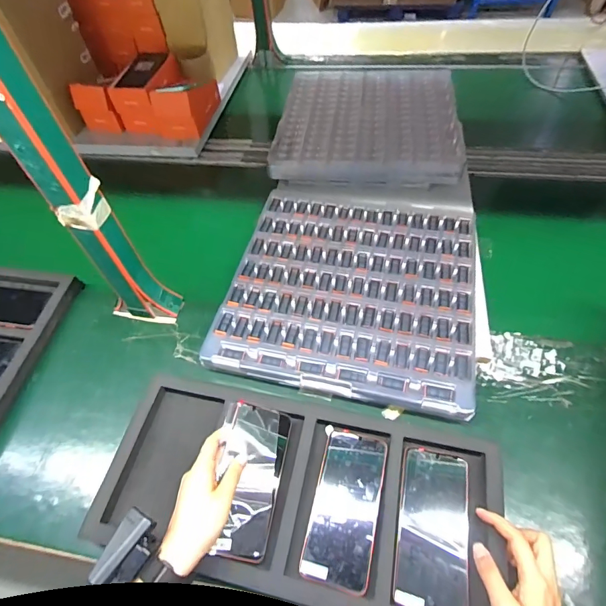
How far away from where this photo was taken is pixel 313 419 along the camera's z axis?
0.535m

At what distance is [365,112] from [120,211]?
22.77 inches

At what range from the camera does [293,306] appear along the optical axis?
63.7cm

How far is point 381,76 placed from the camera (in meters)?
0.992

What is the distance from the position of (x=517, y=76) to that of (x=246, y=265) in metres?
1.033

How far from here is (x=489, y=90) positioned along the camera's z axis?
121.2 cm

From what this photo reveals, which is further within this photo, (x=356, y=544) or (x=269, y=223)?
(x=269, y=223)

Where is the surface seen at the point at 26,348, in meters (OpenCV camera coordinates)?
(-0.450, 0.075, 0.638)

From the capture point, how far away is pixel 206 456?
0.465 meters

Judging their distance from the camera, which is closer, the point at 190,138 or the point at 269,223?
the point at 269,223

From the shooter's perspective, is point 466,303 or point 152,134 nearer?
point 466,303

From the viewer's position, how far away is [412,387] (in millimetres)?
546

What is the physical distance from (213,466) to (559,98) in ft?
4.210

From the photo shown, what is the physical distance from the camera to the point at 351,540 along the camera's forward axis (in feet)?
1.522

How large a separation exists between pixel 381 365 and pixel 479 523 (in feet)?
0.720

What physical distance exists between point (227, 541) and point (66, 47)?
114.4 centimetres

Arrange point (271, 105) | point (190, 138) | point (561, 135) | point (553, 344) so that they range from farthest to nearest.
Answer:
point (271, 105) > point (561, 135) > point (190, 138) > point (553, 344)

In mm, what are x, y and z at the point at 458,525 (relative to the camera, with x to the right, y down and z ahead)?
(183, 263, 464)

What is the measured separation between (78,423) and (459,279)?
637 millimetres

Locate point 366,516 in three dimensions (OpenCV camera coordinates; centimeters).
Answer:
(7.7, 26.0, 47.7)

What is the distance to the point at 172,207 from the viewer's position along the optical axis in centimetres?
86.4

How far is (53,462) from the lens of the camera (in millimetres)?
564

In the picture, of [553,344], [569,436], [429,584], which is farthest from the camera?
[553,344]
